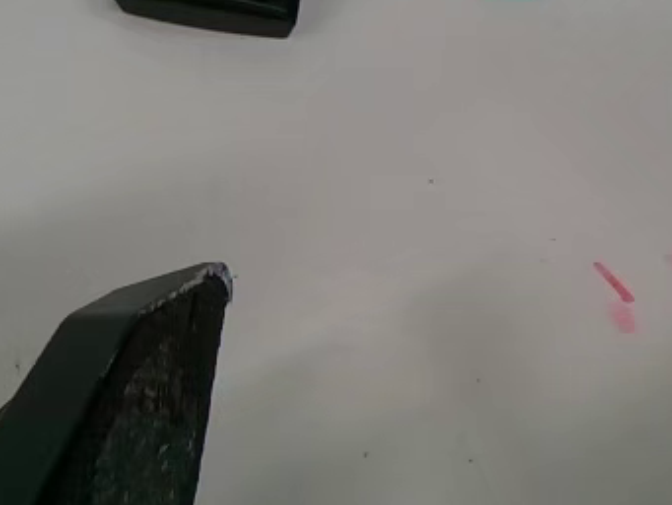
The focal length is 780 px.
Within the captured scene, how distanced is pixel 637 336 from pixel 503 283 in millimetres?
36

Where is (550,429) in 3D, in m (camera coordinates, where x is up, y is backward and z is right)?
(-0.040, -0.172, 0.048)

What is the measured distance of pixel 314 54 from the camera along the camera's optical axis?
10.07 inches

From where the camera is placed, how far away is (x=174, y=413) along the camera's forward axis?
0.281 feet

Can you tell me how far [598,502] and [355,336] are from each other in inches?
2.56

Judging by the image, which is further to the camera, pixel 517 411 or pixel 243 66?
pixel 243 66

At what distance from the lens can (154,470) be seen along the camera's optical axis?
0.259 ft

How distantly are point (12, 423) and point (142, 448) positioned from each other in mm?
14

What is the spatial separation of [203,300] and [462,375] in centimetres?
9.9

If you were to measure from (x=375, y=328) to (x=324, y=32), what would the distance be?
122 mm

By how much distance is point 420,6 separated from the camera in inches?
11.05

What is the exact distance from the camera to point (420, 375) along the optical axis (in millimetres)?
181

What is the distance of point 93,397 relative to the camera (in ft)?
0.221

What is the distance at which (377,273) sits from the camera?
200mm

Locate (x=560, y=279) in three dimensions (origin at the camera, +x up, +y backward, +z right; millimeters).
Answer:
(-7, -203, 60)

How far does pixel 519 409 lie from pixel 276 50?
0.144 m

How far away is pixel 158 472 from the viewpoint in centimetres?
8.0

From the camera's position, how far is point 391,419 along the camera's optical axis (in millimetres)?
172

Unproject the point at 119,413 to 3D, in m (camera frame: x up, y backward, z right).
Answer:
(-0.014, -0.071, -0.019)
